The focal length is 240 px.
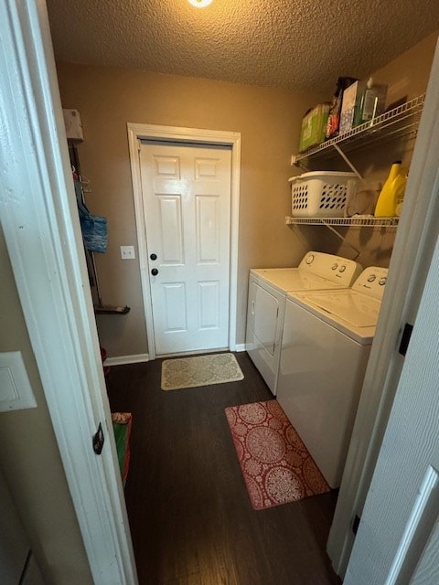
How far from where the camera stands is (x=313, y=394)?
4.68 feet

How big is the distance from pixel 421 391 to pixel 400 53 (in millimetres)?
2346

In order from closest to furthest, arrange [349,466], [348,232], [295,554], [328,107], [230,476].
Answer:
[349,466]
[295,554]
[230,476]
[328,107]
[348,232]

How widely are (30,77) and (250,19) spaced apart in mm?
1699

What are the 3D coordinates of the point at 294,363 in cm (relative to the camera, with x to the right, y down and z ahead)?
(51, 48, 161)

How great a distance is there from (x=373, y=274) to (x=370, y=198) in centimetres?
68

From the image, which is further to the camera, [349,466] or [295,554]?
[295,554]

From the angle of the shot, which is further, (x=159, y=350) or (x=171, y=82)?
(x=159, y=350)

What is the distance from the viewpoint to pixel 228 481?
1.37 m

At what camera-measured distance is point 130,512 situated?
1223mm

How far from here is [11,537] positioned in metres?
0.48

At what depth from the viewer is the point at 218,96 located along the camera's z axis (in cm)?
201

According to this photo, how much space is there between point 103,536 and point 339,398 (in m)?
1.09

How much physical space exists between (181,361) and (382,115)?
2477 mm

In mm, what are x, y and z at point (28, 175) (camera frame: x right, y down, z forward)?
(-292, -180, 363)

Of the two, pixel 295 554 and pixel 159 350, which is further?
pixel 159 350

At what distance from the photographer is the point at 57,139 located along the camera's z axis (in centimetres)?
40

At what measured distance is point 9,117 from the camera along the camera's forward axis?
1.12ft

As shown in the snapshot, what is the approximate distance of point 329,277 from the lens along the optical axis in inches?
80.3

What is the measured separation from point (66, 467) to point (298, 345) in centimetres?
135

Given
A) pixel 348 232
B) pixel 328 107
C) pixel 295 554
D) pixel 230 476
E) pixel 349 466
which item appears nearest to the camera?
pixel 349 466

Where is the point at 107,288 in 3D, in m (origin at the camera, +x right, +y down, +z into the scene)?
(-1.06, -0.04, 2.24)

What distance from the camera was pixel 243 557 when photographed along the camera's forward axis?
1.06 metres
